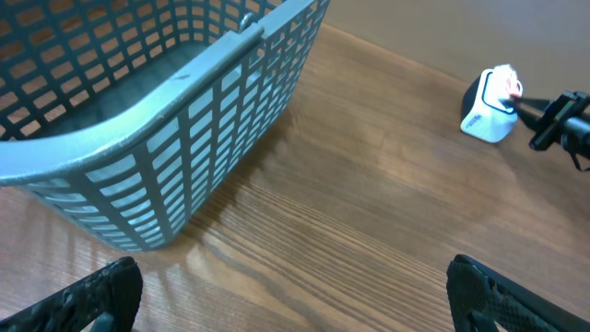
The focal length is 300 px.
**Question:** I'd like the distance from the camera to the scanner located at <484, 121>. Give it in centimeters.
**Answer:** Around 58.0 cm.

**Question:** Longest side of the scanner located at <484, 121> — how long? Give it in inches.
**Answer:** Around 6.3 in.

